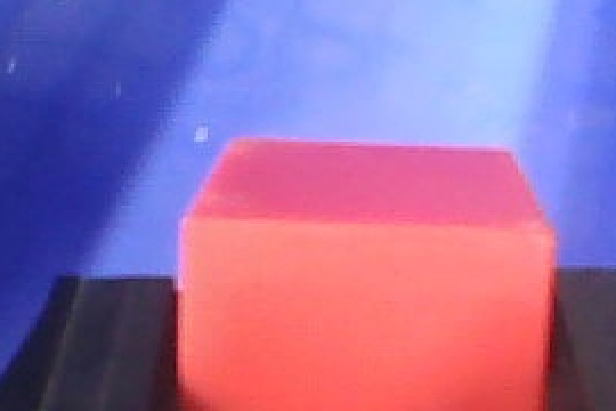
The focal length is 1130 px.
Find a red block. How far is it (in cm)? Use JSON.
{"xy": [366, 286], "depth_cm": 10.0}
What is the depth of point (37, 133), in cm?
36.8
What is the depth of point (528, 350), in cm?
10.2
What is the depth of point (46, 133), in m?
0.368
